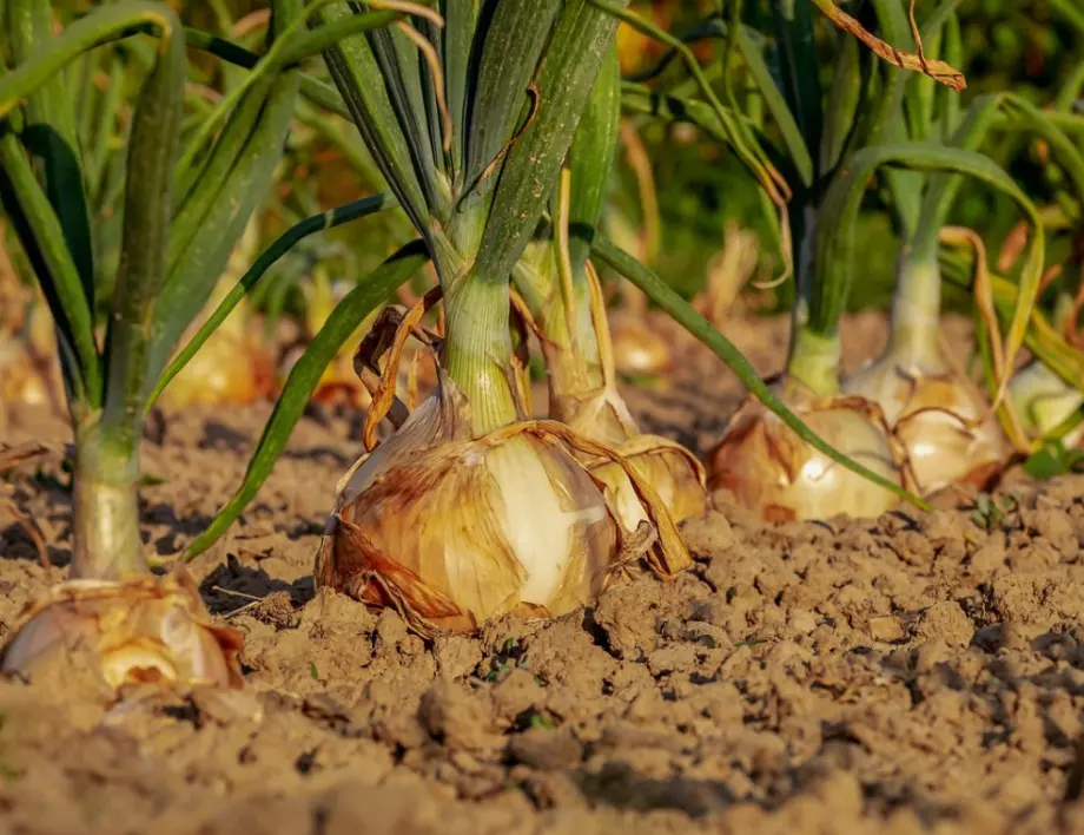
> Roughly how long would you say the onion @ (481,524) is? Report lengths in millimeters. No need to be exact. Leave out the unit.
101
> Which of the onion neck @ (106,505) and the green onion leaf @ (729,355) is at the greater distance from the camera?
green onion leaf
